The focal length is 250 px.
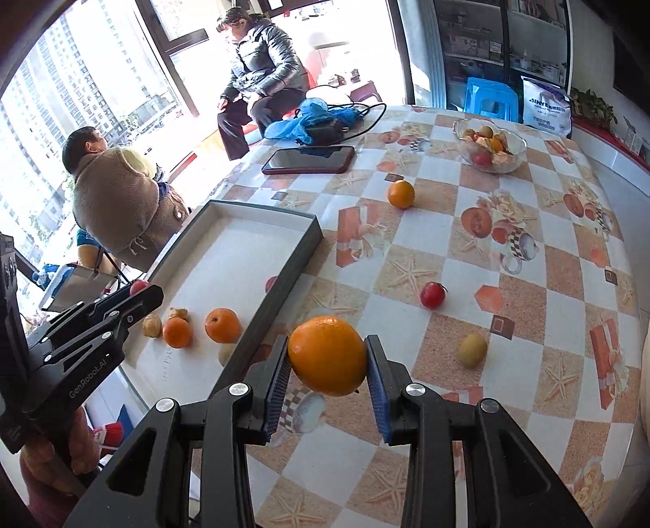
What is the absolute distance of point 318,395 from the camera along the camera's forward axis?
0.668 ft

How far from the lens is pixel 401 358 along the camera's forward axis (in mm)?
204

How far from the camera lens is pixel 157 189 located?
2.429ft

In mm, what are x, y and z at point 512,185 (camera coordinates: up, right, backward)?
(135, 270, -276)

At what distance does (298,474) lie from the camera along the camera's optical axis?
0.545ft

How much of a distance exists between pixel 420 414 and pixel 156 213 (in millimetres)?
1009

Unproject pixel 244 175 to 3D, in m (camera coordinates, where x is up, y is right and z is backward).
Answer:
(0.193, -0.158, -0.431)

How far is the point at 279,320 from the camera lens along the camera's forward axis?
0.254 m

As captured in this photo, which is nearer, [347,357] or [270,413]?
[270,413]

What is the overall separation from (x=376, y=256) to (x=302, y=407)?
171 millimetres

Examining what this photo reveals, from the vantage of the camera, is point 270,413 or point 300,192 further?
point 300,192

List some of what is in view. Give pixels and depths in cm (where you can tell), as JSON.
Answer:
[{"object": "window", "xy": [88, 74]}, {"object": "yellow-green fruit", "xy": [471, 351], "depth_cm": 17.2}, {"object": "red fruit", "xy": [433, 294], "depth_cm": 20.8}, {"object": "phone", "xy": [308, 158], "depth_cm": 39.8}]

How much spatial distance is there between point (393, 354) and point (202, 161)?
6.713 feet

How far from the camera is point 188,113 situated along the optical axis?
147.1 cm

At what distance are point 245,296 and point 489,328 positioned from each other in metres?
0.259

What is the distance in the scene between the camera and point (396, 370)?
3.55 inches

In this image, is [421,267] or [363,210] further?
[363,210]

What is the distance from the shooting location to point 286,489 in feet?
0.523
